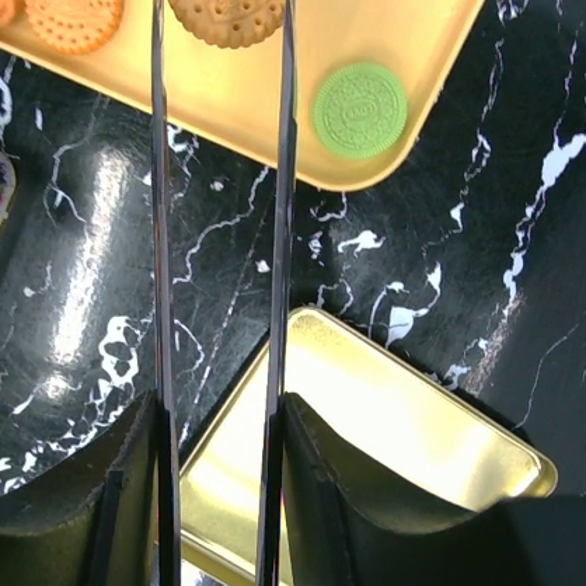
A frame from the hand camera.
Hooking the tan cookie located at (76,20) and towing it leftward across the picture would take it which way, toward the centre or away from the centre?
away from the centre
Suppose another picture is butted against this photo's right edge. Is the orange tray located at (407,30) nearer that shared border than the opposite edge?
yes
